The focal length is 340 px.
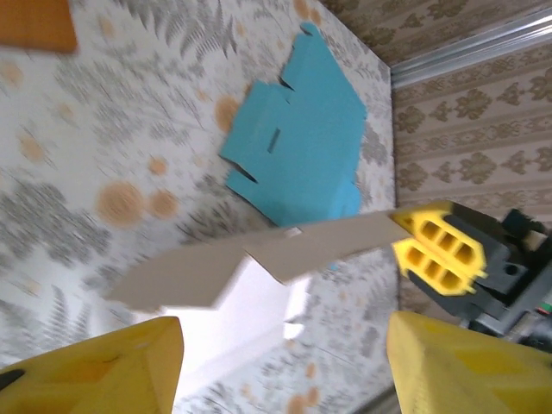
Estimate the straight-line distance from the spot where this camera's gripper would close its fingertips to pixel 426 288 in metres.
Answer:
0.147

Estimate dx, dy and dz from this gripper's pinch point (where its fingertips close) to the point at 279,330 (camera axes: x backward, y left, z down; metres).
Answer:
(-0.353, 0.002, 0.130)

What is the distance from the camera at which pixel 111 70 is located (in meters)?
0.307

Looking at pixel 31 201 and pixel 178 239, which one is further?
pixel 178 239

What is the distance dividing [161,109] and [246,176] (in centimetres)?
12.6

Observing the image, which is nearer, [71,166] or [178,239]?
[71,166]

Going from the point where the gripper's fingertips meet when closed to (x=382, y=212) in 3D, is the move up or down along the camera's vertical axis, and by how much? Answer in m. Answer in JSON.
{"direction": "up", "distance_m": 0.031}

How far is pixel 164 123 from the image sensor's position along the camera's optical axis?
1.127 ft

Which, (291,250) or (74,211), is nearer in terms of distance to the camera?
(291,250)

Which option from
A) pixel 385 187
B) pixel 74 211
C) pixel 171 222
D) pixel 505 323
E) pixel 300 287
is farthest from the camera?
pixel 385 187

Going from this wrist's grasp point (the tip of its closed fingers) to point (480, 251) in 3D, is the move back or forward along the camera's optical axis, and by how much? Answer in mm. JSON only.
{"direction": "forward", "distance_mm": 90}

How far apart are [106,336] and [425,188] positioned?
0.790 meters

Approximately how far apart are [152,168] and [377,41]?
2.009ft

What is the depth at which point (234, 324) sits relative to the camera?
39.0 centimetres

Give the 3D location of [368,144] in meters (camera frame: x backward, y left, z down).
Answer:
(-0.684, -0.183, -0.129)

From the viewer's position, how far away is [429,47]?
0.744 meters

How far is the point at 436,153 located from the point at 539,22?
295 mm

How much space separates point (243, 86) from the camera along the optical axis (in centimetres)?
43.1

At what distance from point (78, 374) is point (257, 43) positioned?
465 millimetres

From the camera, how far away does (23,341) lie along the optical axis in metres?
0.245

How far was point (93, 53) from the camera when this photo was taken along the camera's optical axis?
296 mm

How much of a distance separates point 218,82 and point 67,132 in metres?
0.184

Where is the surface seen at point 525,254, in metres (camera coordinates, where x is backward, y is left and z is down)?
(-0.184, -0.136, 0.026)

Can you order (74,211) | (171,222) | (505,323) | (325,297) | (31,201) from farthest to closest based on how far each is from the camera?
(325,297), (171,222), (74,211), (31,201), (505,323)

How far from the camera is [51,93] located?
0.270 m

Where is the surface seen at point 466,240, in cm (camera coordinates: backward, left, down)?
(-18.9, -10.6, 1.9)

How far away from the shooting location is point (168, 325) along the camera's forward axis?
0.084 meters
